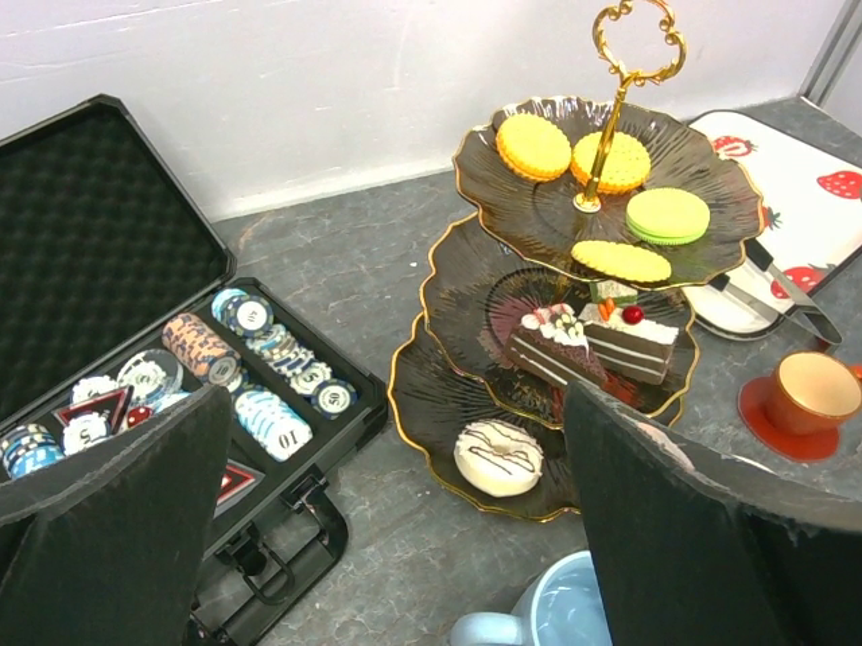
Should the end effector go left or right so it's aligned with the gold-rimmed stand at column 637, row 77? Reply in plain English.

Right!

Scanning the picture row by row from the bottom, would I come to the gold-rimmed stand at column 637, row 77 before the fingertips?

No.

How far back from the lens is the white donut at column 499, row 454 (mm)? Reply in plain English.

The camera is 448 millimeters from the white donut at column 499, row 454.

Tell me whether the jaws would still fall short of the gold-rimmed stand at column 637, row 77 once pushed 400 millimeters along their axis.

No

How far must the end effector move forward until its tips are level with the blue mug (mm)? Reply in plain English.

Around 15 millimeters to go.

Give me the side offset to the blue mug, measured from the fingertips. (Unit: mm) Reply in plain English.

Probably 108 millimeters to the right.

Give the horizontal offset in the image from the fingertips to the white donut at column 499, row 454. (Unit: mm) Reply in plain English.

Estimate: 77 millimeters to the right.

